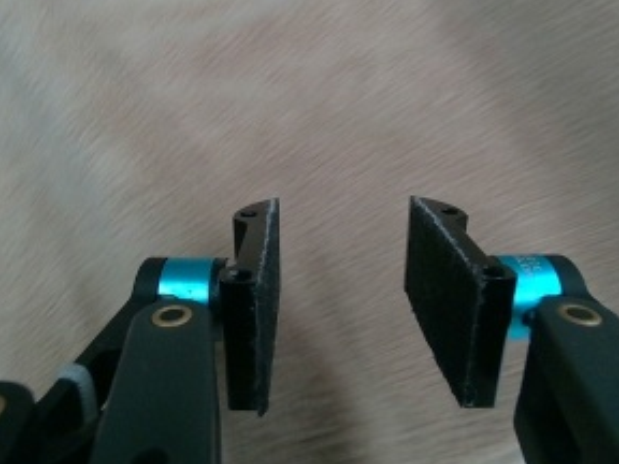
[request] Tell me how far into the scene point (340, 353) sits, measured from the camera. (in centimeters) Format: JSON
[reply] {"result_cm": 13.6}
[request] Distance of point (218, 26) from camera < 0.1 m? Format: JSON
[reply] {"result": false}
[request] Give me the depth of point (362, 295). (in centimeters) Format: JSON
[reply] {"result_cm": 14.4}
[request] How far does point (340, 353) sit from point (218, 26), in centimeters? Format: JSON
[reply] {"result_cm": 13.9}
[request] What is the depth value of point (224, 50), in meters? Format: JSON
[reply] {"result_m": 0.184}
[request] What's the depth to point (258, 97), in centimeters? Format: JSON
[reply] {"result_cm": 17.4}
